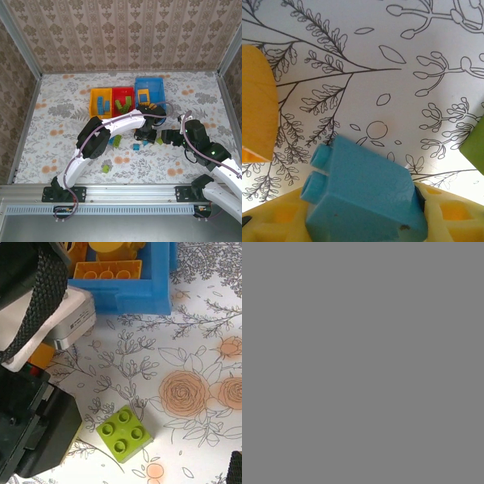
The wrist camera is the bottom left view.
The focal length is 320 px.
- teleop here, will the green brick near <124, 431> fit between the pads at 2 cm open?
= No.
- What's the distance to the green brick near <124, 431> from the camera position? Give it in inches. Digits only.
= 9.5
